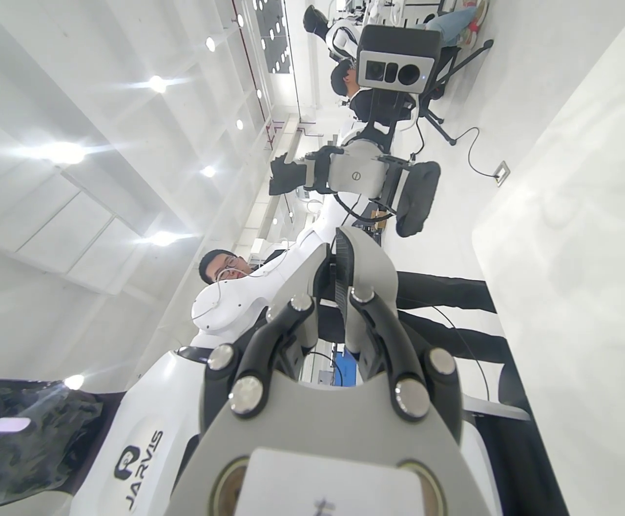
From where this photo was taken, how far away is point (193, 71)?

3721 mm

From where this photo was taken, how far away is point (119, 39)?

2822 mm

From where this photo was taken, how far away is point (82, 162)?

2712 mm

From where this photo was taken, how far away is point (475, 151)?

1670 mm

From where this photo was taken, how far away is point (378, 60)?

185 mm

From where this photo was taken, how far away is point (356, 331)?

90 mm

